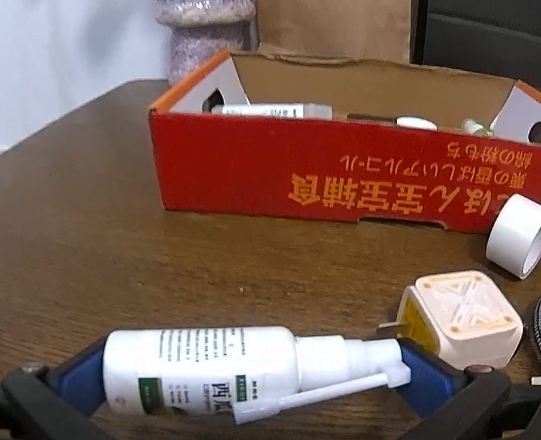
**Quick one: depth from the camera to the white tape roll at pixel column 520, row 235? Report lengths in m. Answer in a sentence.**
In camera coordinates, the white tape roll at pixel column 520, row 235 has a depth of 0.206 m.

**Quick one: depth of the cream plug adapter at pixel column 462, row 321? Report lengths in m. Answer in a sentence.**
In camera coordinates, the cream plug adapter at pixel column 462, row 321 has a depth of 0.154 m.

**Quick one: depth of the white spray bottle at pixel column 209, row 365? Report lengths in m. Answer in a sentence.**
In camera coordinates, the white spray bottle at pixel column 209, row 365 has a depth of 0.110 m.

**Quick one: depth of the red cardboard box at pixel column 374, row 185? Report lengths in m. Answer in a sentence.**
In camera coordinates, the red cardboard box at pixel column 374, row 185 has a depth of 0.257 m.

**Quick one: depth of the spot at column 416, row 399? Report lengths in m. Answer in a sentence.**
In camera coordinates, the spot at column 416, row 399 has a depth of 0.107 m.

